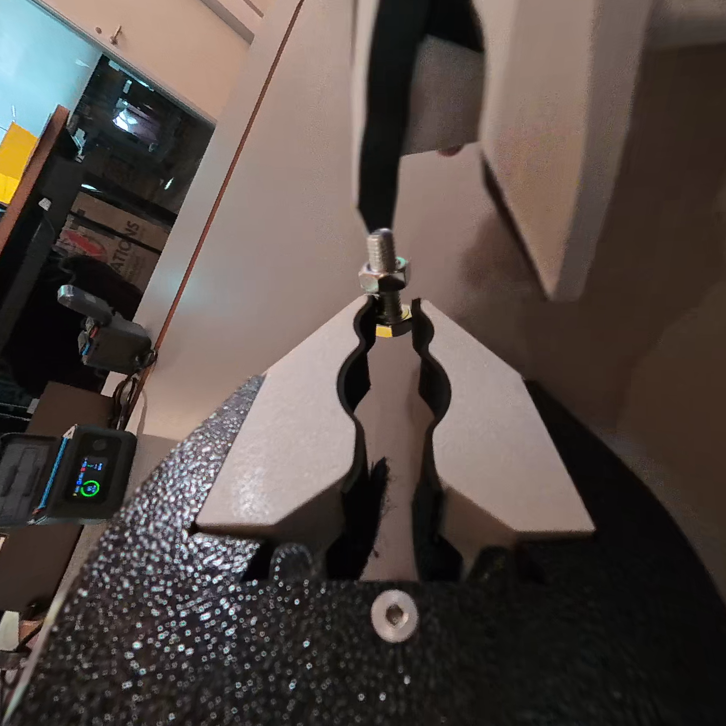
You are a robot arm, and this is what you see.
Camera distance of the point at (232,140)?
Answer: About 496 mm.
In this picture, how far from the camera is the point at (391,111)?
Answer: About 126 mm.
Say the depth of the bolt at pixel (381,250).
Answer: About 127 mm.
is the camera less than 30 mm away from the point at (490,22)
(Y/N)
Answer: N.
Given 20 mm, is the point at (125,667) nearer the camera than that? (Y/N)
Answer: N.
